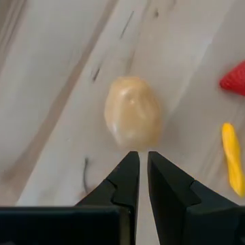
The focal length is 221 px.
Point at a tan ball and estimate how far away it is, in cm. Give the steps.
Pixel: (133, 122)
Endpoints: (104, 113), (162, 113)
Size in the image = 162 − 104 = 58 px
True size ≈ 5.1 cm
Depth = focal length × true size / size in the image = 221 × 5.1 / 58 = 19.4 cm
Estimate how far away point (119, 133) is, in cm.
19.6
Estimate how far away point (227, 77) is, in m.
0.187
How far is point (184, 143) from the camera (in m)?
0.202
